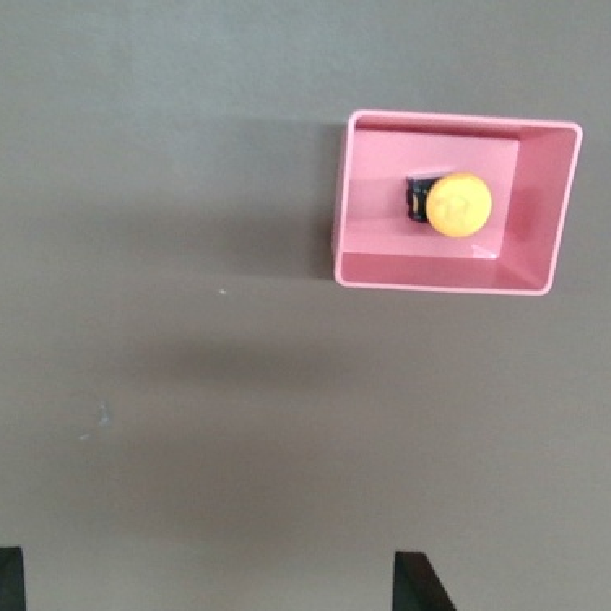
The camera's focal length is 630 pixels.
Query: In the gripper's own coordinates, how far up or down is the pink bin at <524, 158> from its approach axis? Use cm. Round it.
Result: Up 15 centimetres.
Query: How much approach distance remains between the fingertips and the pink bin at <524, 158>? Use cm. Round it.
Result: 30 centimetres.
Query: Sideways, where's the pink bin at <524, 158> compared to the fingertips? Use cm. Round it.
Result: Right 20 centimetres.
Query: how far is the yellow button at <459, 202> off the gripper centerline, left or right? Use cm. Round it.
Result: Right 14 centimetres.
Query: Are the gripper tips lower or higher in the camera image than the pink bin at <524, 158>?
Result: Lower.
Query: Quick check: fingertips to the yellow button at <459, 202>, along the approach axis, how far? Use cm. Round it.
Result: 23 centimetres.
